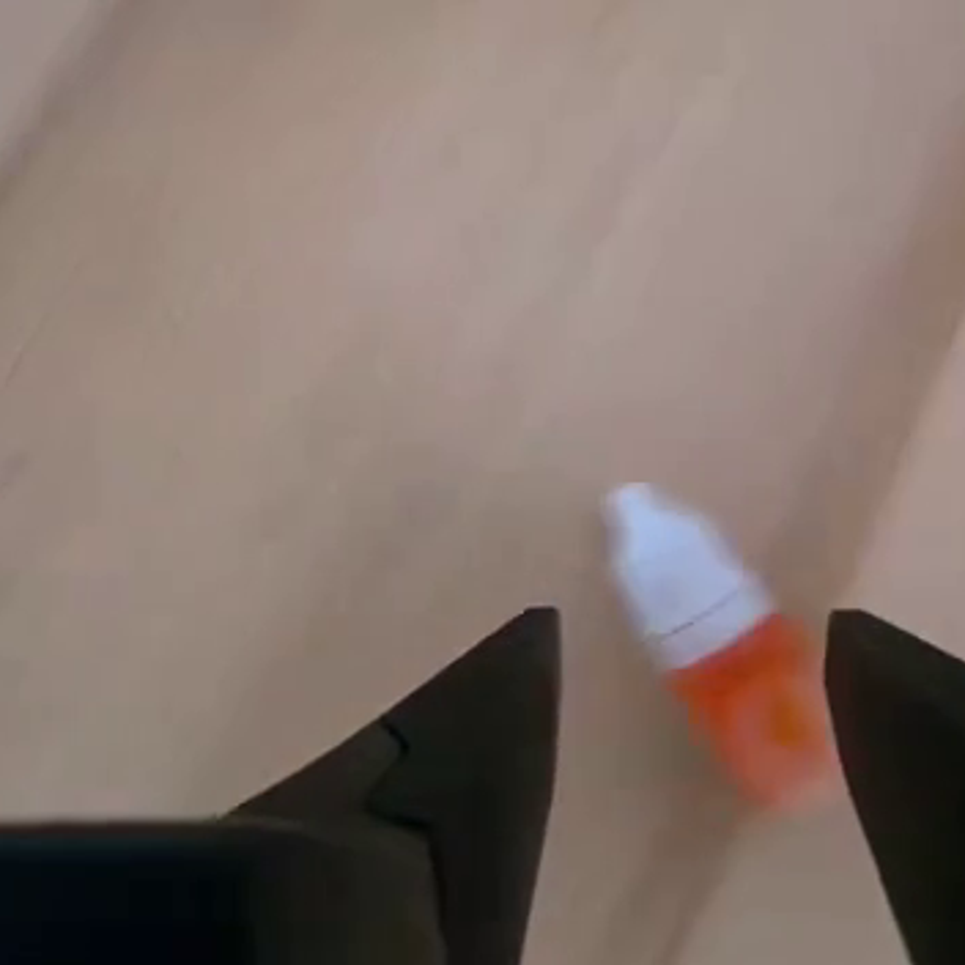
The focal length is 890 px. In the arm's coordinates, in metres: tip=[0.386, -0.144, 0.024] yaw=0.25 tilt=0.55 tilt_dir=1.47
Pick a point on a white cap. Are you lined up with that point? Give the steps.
White cap: at (683, 574)
Where the gripper would land: (664, 655)
Offset right in the image ≈ 0.003 m
Offset up in the image ≈ 0.012 m
Image right, in the arm's axes = (cos(yaw), sin(yaw)) = (cos(0.25), sin(0.25)) = (0.969, 0.247)
Image up, in the arm's axes = (-sin(yaw), cos(yaw)) = (-0.247, 0.969)
Move = offset right · image right + offset up · image up = 0.003 · (0.969, 0.247) + 0.012 · (-0.247, 0.969) = (0.000, 0.012) m
New position = tip + move = (0.386, -0.144) + (0.000, 0.012) = (0.386, -0.132) m
Length of the move = √(0.000² + 0.012²) = 0.012 m
Lined up (within 0.02 m)? 0.012 < 0.02, so yes
